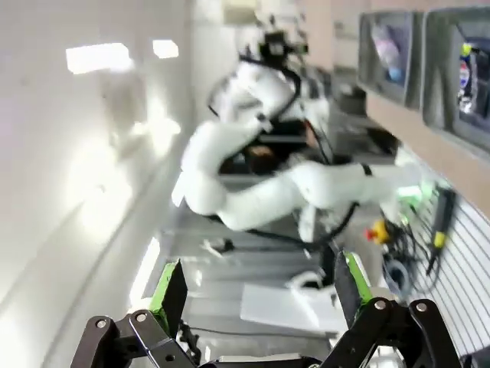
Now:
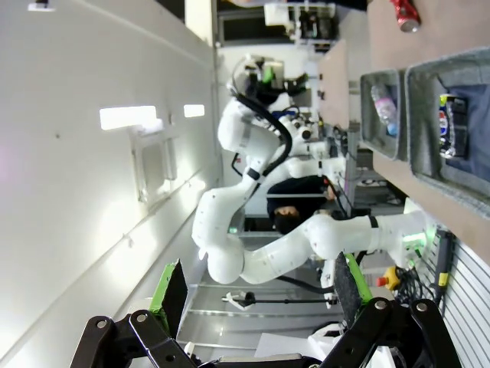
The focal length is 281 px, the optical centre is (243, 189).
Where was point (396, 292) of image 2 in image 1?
[385, 247]
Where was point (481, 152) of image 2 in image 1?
out of view
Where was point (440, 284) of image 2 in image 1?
[436, 243]
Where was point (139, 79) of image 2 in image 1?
[110, 20]
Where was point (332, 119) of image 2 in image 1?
[315, 60]
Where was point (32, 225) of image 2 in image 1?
[1, 184]
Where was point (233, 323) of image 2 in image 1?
[211, 271]
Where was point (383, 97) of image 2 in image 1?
[386, 39]
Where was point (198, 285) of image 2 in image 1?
[175, 232]
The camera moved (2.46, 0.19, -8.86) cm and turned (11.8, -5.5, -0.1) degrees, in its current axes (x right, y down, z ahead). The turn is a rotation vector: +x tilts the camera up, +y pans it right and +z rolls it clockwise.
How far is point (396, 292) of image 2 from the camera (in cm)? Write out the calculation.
Match in image 1: (385, 247)
Lens distortion: too large to triangulate
Estimated depth ≈ 94.6 cm
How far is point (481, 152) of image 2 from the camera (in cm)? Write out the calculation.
Match in image 1: out of view, so can't triangulate
Estimated depth ≈ 33.6 cm
